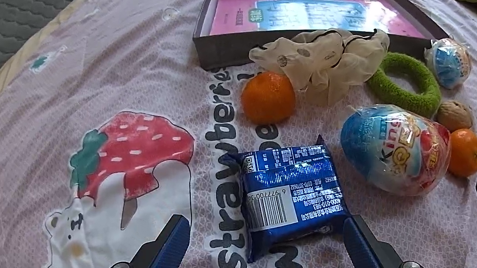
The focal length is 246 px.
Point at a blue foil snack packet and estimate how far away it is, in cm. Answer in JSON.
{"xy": [292, 195], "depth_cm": 13.3}
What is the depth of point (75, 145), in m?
0.169
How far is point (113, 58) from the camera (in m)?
0.245
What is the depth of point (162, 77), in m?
0.218
